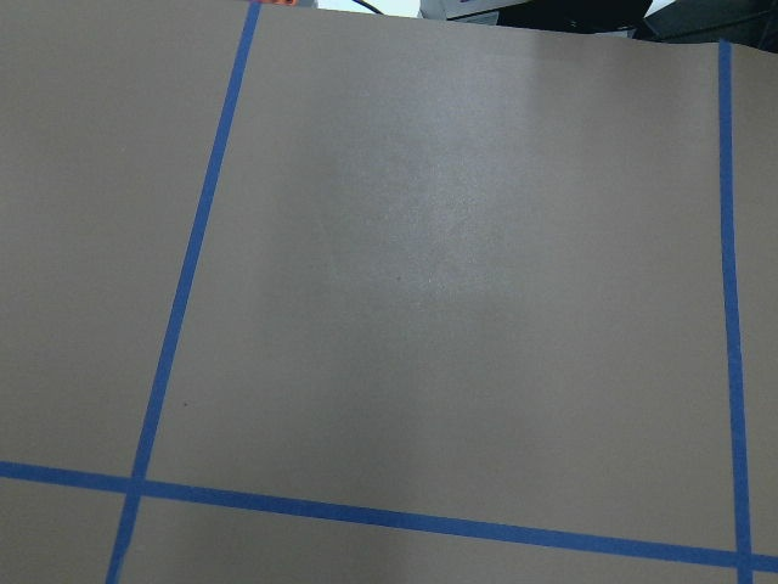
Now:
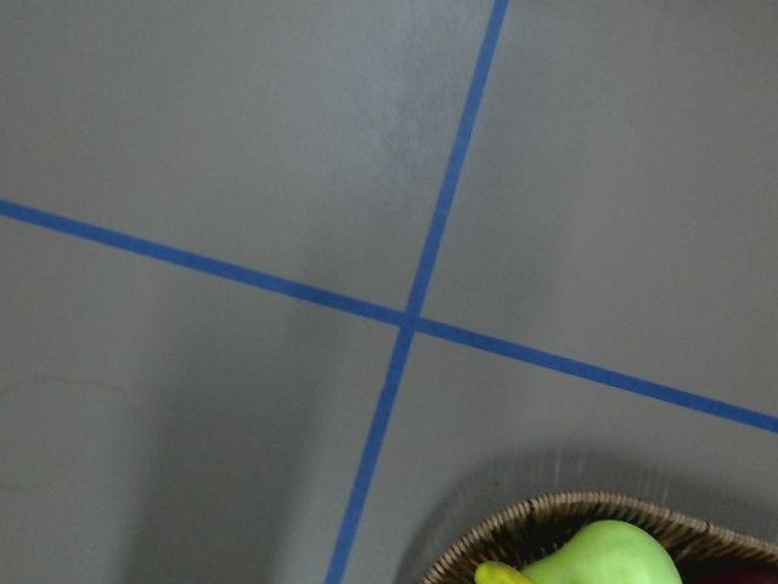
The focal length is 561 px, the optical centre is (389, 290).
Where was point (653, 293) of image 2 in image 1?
out of view
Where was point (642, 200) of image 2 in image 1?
out of view
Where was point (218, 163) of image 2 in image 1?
[519, 429]
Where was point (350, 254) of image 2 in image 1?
[669, 500]
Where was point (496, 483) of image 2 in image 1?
out of view
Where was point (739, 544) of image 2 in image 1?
out of view
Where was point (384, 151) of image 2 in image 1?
[670, 386]
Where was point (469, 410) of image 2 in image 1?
out of view
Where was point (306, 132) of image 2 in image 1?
[592, 380]
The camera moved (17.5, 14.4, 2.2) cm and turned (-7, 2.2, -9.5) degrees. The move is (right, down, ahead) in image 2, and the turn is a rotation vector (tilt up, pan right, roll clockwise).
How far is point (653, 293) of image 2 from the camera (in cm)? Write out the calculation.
In image 1: out of view, so can't triangulate
Depth ≈ 38.4 cm
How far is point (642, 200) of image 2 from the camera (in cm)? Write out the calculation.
In image 1: out of view, so can't triangulate
Depth ≈ 39.4 cm
